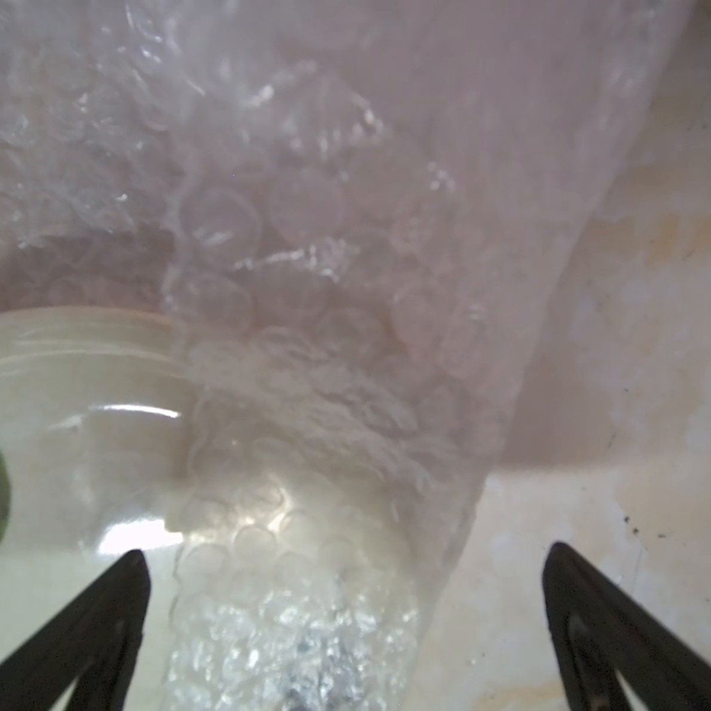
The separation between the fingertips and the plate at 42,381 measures 0.089 m.
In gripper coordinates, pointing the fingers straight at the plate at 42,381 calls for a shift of 0.078 m to the left and 0.035 m up.
